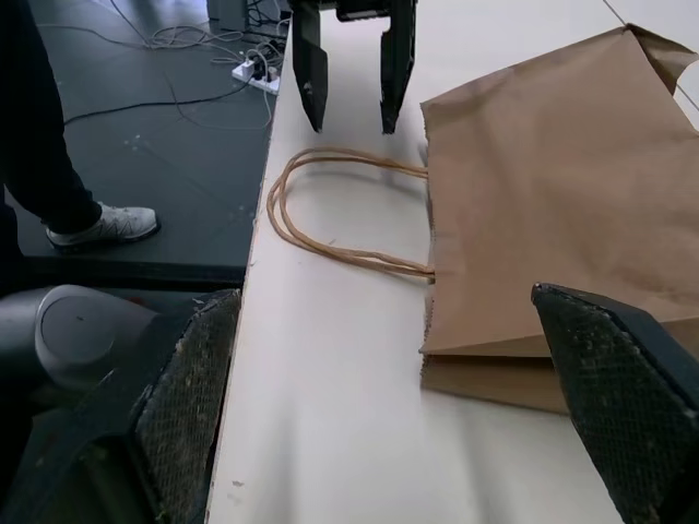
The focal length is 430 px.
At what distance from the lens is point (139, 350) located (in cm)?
6.8

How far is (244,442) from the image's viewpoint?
0.18 meters

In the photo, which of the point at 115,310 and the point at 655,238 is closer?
the point at 655,238

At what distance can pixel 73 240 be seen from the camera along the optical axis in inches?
40.61

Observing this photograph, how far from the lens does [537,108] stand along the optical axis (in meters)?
0.25

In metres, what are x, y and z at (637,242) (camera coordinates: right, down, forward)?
(0.120, -0.008, 0.174)

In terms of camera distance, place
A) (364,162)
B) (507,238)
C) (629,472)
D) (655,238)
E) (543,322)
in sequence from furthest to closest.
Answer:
(364,162)
(507,238)
(655,238)
(543,322)
(629,472)

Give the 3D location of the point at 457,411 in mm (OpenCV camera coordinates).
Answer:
(51, 68, 195)

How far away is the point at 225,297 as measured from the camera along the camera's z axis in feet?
0.30

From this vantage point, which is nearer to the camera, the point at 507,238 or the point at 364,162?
the point at 507,238

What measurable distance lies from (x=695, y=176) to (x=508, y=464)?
14.3cm

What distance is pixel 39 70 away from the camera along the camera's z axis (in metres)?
0.78

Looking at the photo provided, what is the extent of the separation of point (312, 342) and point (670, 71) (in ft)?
0.79

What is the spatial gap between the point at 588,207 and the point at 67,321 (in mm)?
359

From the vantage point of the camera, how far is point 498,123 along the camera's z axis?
0.26 m

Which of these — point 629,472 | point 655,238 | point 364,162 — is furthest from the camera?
point 364,162

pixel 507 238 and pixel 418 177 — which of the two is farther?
pixel 418 177

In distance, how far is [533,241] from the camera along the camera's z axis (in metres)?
0.21

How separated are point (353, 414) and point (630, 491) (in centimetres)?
13.2

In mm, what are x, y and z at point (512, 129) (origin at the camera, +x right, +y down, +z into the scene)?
(101, -79, 256)

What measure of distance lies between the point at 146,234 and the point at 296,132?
3.039ft

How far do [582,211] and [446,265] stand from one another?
0.07 meters

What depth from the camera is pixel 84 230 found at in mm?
1030
